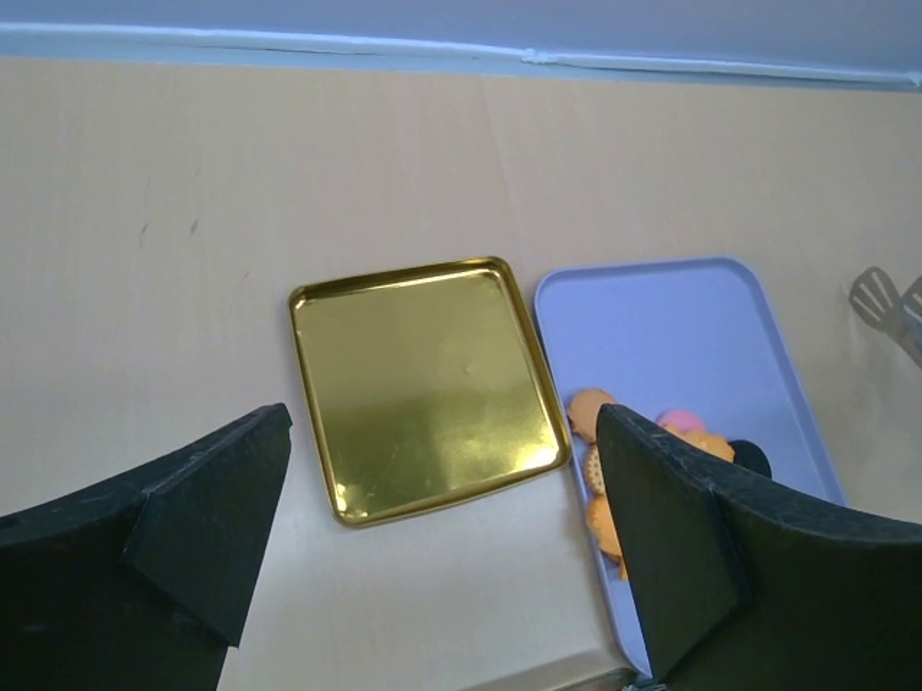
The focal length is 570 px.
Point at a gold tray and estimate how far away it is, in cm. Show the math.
Location: (434, 406)
Edge pixels: (402, 269), (457, 502)
Span in pixels = sqrt((457 - 402)^2 + (502 - 269)^2) = 239 px
Actual span: about 17.7 cm
Distance from the camera = focal length * actual span / span in pixels = 570 * 17.7 / 239 = 42.2 cm
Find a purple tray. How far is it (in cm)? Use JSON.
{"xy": [670, 334], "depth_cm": 47.2}
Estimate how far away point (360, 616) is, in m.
0.350
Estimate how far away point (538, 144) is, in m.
0.515
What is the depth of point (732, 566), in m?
0.077
